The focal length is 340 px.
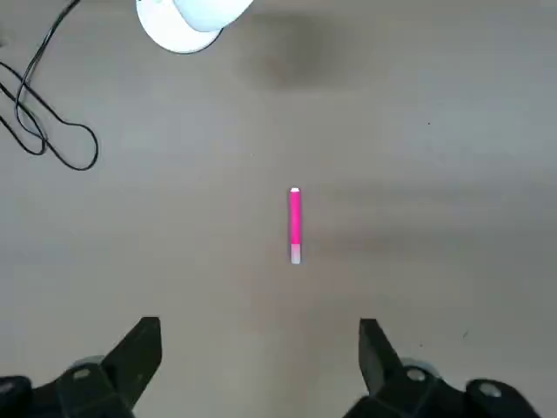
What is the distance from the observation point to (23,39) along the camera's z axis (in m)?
0.537

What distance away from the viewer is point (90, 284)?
23.75 inches

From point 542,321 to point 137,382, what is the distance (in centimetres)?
75.5

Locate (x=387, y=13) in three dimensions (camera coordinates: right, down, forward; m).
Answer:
(0.173, -0.321, 0.537)

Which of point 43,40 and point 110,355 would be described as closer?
point 110,355

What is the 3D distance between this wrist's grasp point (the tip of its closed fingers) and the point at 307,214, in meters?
0.437

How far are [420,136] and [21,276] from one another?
0.743 meters

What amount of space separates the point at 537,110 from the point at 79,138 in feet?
2.531

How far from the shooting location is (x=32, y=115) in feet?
1.822

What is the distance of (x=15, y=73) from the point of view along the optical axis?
21.40 inches

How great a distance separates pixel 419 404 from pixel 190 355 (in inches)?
24.42

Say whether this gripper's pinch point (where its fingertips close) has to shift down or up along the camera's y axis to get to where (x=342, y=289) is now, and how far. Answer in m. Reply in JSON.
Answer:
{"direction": "down", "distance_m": 0.086}

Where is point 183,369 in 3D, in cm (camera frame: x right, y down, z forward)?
(-18.2, 29.3, 63.2)

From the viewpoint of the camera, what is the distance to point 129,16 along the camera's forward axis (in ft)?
1.750

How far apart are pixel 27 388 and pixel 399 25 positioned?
626mm

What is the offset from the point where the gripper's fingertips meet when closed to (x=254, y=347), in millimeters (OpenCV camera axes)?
(-39, 197, 470)

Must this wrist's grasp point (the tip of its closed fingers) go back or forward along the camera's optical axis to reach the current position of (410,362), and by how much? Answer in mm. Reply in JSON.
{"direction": "back", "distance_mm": 49}

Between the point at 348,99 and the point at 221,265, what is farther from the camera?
the point at 221,265

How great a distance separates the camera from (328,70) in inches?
21.64

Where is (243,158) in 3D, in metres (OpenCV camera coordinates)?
(-0.062, -0.094, 0.571)

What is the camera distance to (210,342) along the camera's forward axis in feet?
2.047

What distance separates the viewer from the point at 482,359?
25.03 inches

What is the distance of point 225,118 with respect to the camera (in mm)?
560

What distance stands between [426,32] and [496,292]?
0.471 meters
